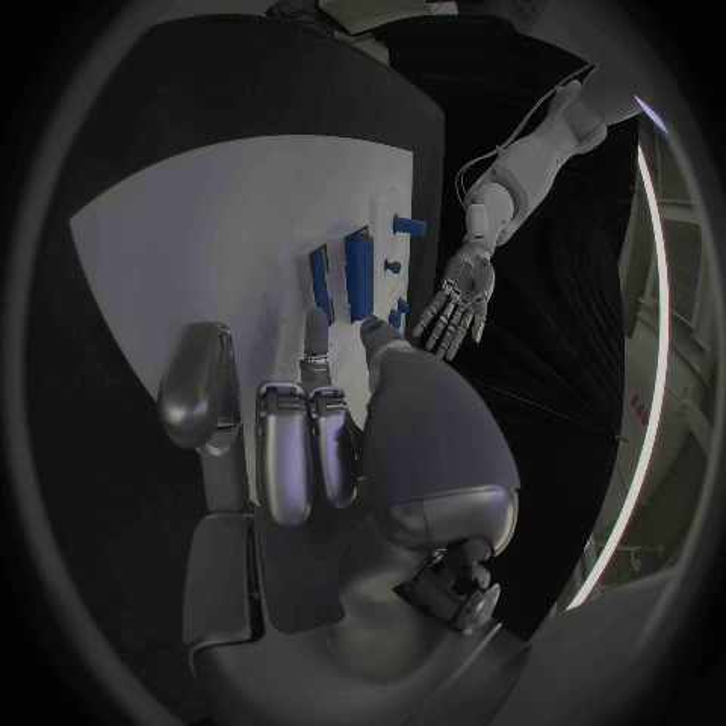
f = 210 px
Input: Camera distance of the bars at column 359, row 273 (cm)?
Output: 15.9
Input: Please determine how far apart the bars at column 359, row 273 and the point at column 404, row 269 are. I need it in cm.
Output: 19.5
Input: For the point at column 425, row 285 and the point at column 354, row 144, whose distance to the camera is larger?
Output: point at column 425, row 285
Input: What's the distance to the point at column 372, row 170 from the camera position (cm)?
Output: 17.3
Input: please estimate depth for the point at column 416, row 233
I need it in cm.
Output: 22.6
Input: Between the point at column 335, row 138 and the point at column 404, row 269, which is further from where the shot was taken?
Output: point at column 404, row 269
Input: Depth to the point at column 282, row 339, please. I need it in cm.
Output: 14.4
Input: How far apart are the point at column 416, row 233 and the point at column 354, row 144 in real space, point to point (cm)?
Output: 11.7
